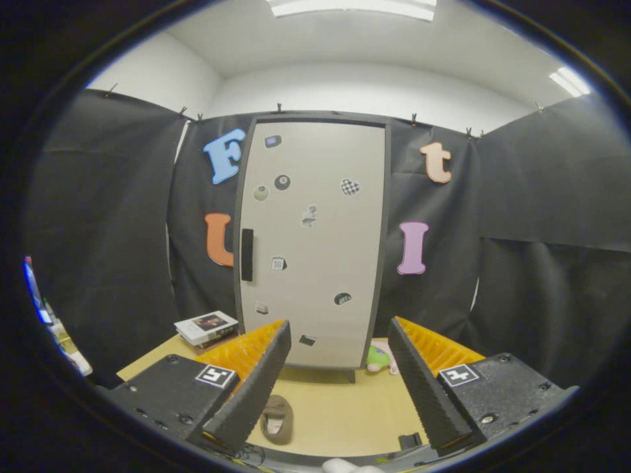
<question>I'd like the distance from the camera to the calendar sticker at [279, 263]. I need it in millimetres. Roughly is fine.</question>
<answer>Maybe 465 mm.</answer>
<question>Who is nearer to the camera, the surface at [445, 106] or the surface at [289, 146]?</question>
<answer>Going with the surface at [289, 146].</answer>
<question>Along the camera's depth axis, how much farther is the surface at [459, 172] than the tall pale-grey shoe cabinet door at [311, 243] (millimetres)? Roughly is fine.</question>
<answer>About 474 mm.</answer>
<question>What is the depth value of the surface at [293, 167] (millimetres)? Roughly is fine.</question>
<answer>450 mm from the camera.</answer>
